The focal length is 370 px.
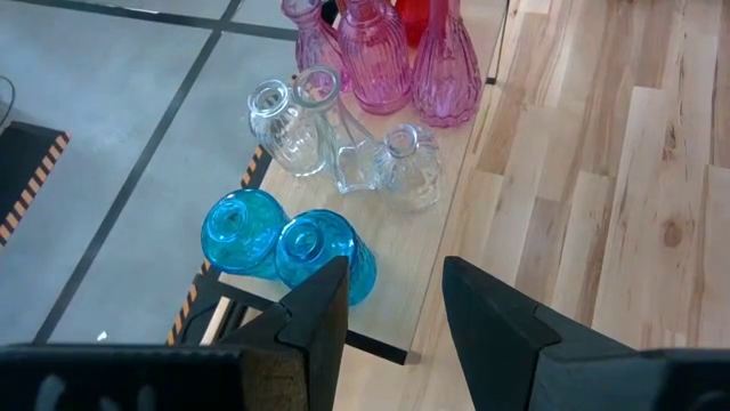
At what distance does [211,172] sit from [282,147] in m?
1.474

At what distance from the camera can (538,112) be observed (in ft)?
1.696

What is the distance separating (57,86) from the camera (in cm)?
211.5

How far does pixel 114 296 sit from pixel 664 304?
1.787 metres

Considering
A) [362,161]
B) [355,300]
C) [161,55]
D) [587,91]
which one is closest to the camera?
[355,300]

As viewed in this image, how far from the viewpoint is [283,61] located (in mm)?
1843

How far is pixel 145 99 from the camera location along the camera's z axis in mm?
1930

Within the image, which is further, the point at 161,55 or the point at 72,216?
the point at 161,55

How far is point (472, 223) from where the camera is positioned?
1.574ft

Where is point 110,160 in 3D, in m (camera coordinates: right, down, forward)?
(-1.276, -0.240, 1.813)

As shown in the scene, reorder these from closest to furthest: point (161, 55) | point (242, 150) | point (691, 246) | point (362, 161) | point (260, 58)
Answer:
point (362, 161)
point (691, 246)
point (242, 150)
point (260, 58)
point (161, 55)

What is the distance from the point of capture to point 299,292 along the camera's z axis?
0.079m

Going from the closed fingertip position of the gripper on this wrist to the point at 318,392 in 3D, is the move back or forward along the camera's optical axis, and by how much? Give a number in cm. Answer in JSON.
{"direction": "back", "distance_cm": 4.4}

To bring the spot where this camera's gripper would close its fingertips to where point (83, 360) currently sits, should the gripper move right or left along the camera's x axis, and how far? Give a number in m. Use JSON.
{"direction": "left", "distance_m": 0.037}

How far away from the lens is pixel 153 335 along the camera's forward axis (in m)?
1.414

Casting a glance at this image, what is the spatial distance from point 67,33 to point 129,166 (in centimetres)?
125.6

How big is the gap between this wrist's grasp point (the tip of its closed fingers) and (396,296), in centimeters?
21.9

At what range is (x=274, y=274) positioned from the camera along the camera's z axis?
300 mm

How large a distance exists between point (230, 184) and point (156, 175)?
15.98 inches

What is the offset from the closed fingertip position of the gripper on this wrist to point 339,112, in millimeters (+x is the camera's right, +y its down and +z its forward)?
(-32, -94, 179)

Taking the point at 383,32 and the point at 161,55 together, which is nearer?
the point at 383,32

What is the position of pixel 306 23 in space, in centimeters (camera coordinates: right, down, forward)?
(-5.3, -16.1, 31.9)

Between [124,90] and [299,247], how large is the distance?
2.256m

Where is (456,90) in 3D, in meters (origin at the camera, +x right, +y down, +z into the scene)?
(0.083, -0.110, 0.342)

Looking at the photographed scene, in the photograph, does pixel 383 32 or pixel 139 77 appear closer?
pixel 383 32

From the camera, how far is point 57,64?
7.196 feet

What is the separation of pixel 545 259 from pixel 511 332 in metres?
0.423
